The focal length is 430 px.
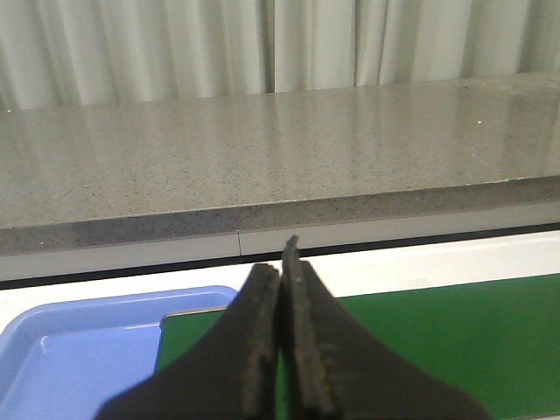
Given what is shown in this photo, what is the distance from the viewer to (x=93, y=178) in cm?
68.6

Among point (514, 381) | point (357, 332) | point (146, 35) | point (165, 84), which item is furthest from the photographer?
point (165, 84)

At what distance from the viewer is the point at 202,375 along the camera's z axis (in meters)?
0.067

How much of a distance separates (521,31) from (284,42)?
0.642 meters

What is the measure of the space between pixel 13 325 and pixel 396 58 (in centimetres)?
106.6

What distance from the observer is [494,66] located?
1.233m

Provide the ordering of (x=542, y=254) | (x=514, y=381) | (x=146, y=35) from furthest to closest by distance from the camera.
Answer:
1. (x=146, y=35)
2. (x=542, y=254)
3. (x=514, y=381)

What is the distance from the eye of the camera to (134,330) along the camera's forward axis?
50.7 cm

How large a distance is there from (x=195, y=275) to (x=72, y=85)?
2.591 feet

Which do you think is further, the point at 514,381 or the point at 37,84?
the point at 37,84

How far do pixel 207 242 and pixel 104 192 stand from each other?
17.5 cm

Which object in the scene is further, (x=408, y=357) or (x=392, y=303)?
(x=392, y=303)

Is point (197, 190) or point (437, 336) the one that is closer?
point (437, 336)

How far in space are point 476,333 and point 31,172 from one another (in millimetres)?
700

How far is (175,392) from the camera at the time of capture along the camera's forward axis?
0.208 ft

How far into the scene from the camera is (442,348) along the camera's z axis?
37.2cm

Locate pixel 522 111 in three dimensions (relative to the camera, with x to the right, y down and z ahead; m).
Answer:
(0.480, -0.157, 0.859)

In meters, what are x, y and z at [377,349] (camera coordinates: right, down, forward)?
(0.017, 0.027, 0.074)

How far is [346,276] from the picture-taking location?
1.925 ft

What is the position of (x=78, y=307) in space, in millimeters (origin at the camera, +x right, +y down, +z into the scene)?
(-236, 137, 505)

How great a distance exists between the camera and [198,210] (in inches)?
22.59

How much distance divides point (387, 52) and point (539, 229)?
0.665 meters

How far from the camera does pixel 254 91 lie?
1.176 metres
